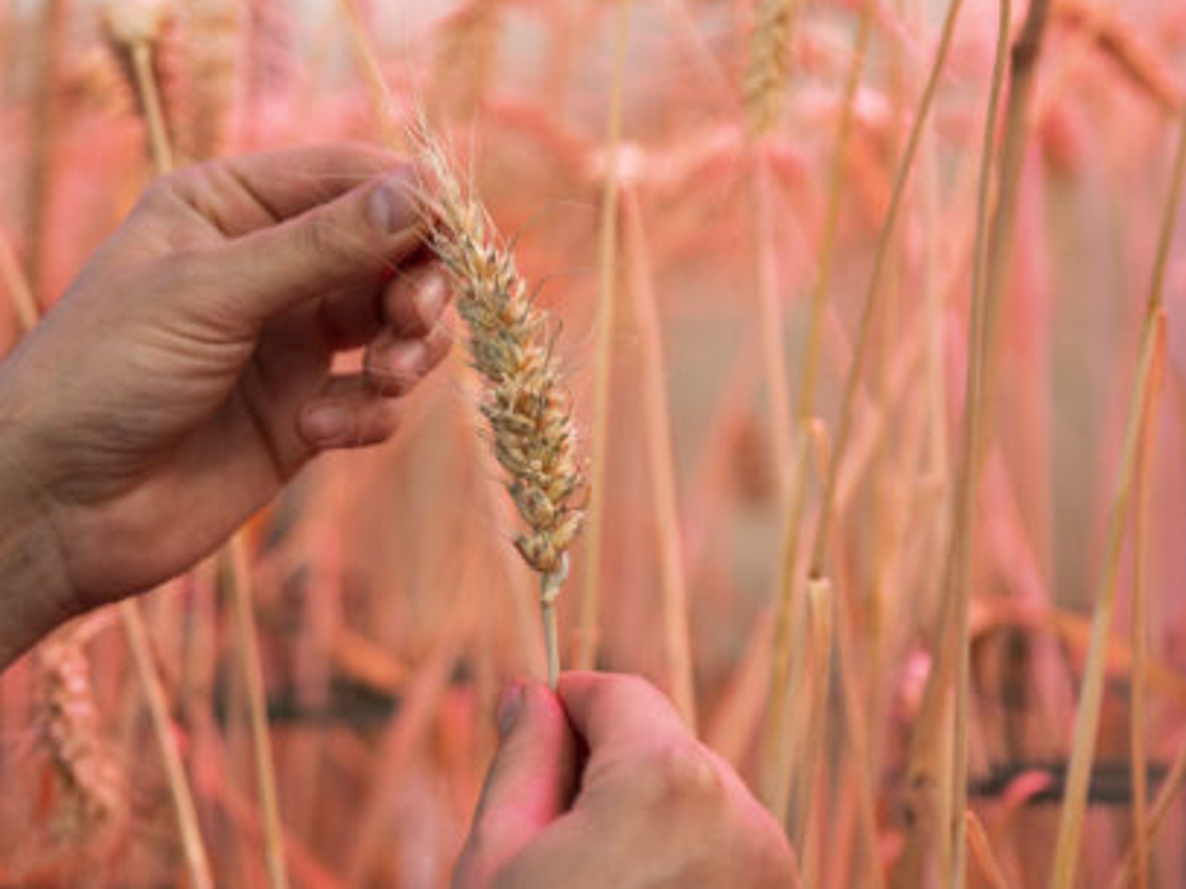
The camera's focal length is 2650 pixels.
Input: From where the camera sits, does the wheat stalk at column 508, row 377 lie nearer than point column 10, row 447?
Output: yes
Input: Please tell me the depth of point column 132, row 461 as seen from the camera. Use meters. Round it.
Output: It's about 0.76 m away.
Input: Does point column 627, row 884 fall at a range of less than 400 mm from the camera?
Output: no
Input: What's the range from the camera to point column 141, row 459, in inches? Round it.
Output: Maybe 30 in.
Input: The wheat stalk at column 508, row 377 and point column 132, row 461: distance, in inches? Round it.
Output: Looks like 7 in.
